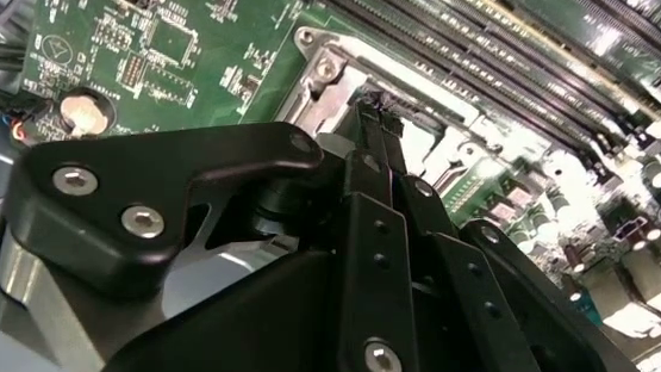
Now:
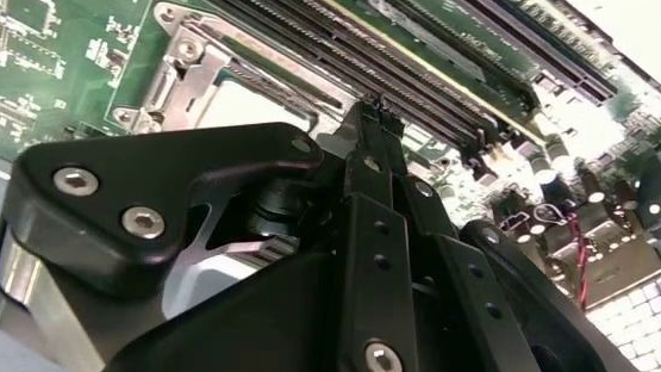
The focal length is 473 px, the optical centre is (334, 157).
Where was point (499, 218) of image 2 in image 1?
[613, 226]
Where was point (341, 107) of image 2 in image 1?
[464, 121]
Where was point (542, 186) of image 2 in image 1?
[656, 190]
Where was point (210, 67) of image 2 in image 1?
[346, 87]
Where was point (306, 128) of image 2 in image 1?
[432, 142]
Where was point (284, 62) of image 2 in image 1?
[413, 79]
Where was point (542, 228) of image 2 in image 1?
[658, 233]
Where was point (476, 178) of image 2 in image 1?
[601, 183]
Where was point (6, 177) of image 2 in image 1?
hidden
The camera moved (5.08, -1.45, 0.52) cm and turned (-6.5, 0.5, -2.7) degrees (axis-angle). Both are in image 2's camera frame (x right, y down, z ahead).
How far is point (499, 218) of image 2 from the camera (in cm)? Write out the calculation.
Match in image 1: (613, 226)
Lens distortion: small
Corrected for the turn = (613, 226) rotated by (6.5, -0.5, 2.7) degrees = (602, 184)
Parallax in x = 602 − 499 = 103 px
Pixels from centre = 602 − 334 = 268 px
Depth = (focal length × move right − pixels from centre × move ahead) / parallax = (473 × 5.08 − 268 × 0.52) / 103 = (2402.84 − 139.36) / 103 = 2263.48 / 103 = 22.0 cm
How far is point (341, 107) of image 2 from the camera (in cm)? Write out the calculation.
Match in image 1: (464, 121)
Lens distortion: small
Corrected for the turn = (464, 121) rotated by (6.5, -0.5, 2.7) degrees = (464, 73)
Parallax in x = 464 − 341 = 123 px
Pixels from centre = 464 − 334 = 130 px
Depth = (focal length × move right − pixels from centre × move ahead) / parallax = (473 × 5.08 − 130 × 0.52) / 123 = (2402.84 − 67.6) / 123 = 2335.24 / 123 = 19.0 cm
